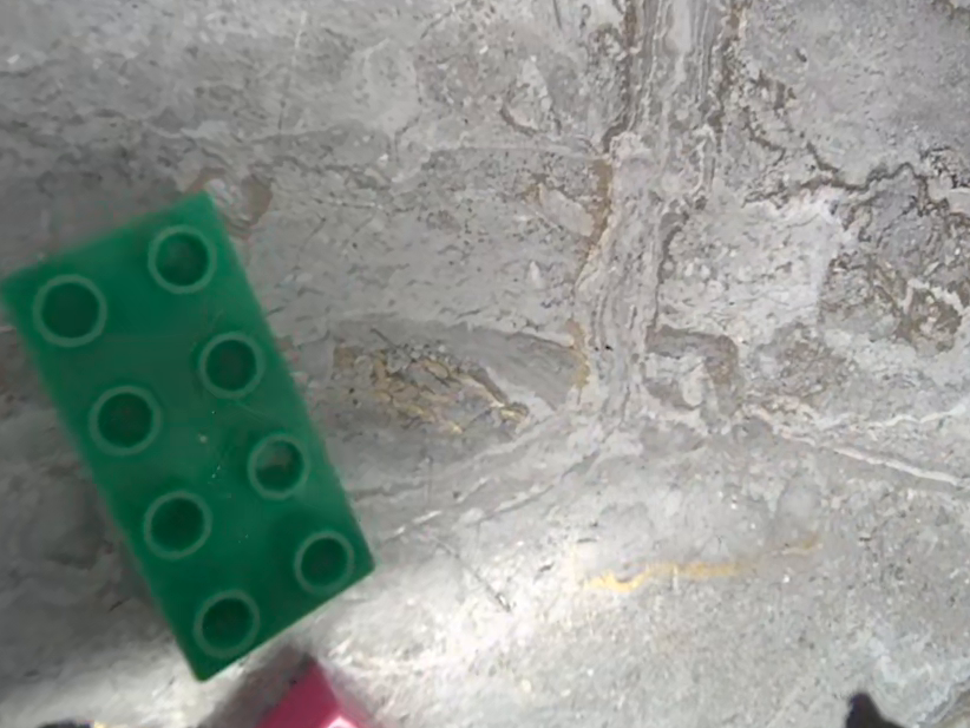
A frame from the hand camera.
Query: What is the maximum extent of the green brick? A rough figure will do. Tell me briefly.
Result: I make the green brick about 6 cm.
